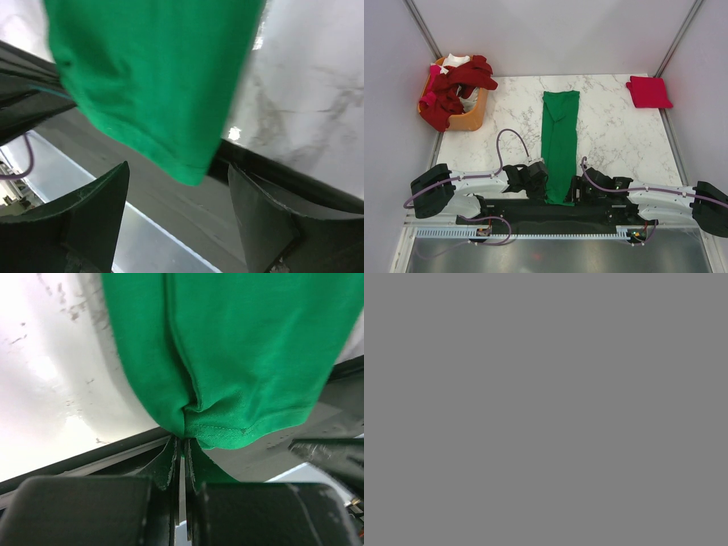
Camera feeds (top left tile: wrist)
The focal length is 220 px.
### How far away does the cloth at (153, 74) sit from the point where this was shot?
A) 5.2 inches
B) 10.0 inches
A

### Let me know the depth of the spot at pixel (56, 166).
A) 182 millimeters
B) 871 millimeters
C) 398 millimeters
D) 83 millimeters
C

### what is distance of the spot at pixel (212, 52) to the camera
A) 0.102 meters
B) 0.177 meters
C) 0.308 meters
A

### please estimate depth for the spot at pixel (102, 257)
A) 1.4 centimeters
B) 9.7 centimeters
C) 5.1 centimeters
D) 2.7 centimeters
B

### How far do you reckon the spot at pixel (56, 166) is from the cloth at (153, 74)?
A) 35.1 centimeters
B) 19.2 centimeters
A

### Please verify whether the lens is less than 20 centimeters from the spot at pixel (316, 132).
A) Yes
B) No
A

